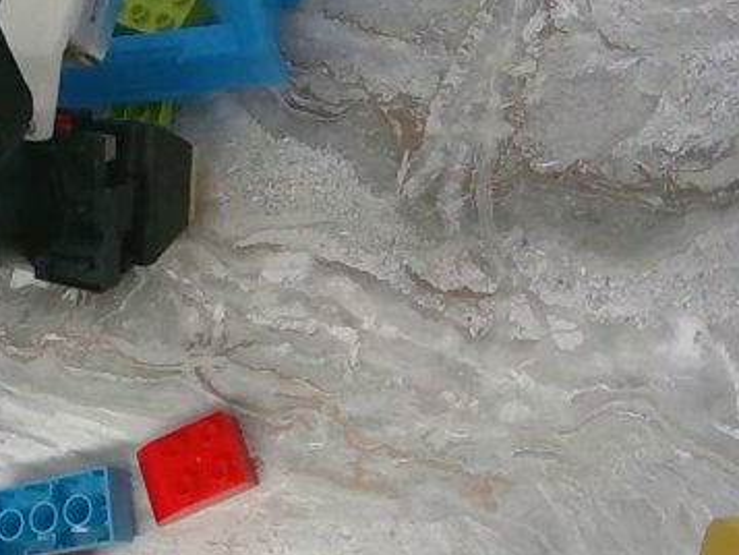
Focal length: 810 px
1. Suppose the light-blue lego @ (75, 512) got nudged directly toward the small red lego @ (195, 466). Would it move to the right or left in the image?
Right.
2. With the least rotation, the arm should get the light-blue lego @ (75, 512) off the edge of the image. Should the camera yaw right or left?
Right.
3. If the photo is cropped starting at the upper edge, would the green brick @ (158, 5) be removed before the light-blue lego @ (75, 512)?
Yes.
